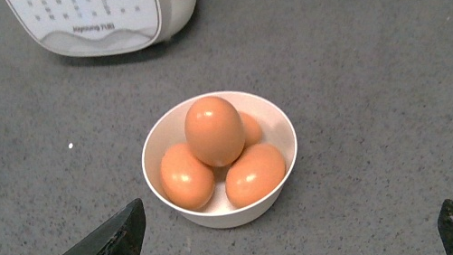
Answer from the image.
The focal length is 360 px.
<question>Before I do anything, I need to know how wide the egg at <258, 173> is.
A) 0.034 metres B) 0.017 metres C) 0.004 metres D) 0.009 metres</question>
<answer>A</answer>
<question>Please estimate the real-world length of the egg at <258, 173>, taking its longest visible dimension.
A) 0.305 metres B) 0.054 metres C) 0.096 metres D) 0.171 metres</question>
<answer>B</answer>
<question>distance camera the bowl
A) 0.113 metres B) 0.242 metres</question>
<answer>B</answer>
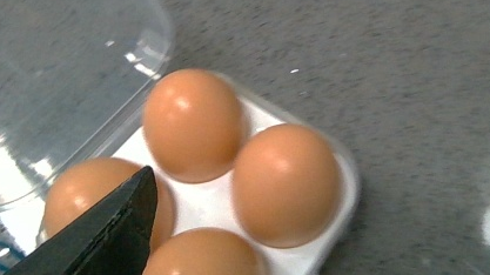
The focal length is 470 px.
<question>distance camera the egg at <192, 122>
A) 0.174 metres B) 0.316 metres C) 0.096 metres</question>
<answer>A</answer>
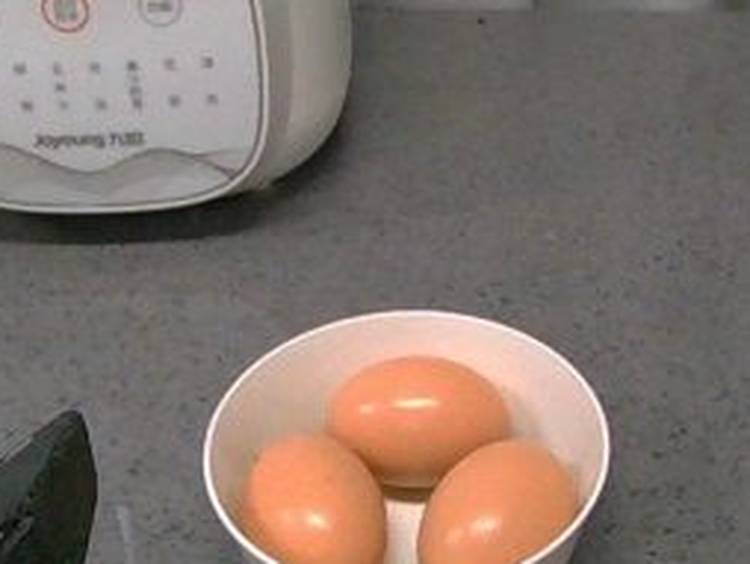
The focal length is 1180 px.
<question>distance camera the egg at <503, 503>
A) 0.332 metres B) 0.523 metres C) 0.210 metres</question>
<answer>A</answer>
